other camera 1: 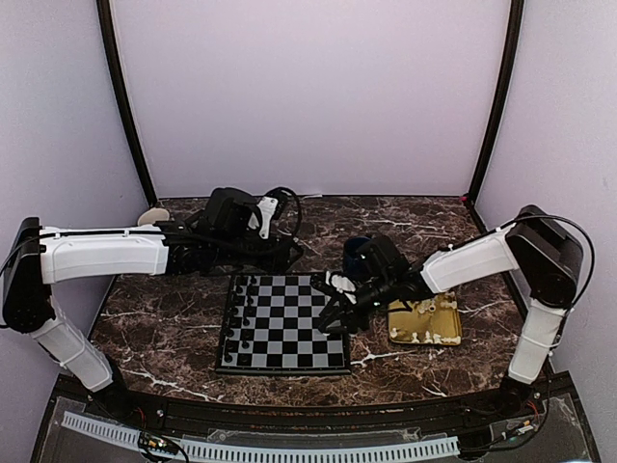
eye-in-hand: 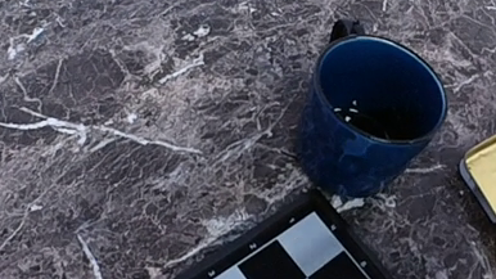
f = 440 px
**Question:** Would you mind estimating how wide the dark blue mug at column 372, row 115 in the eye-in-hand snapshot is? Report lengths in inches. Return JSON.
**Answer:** {"answer_in": 3.0}

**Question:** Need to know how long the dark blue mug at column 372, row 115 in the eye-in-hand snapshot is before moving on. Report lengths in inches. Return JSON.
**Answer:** {"answer_in": 4.6}

